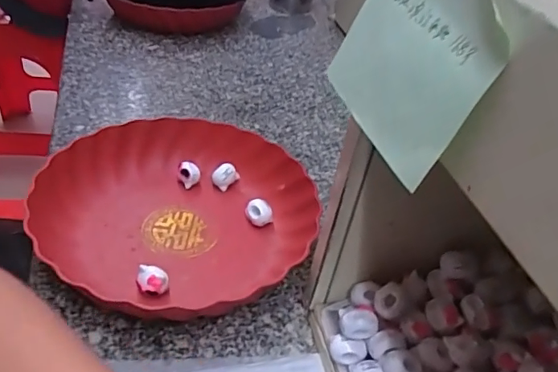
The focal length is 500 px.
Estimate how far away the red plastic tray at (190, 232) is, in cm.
44.6
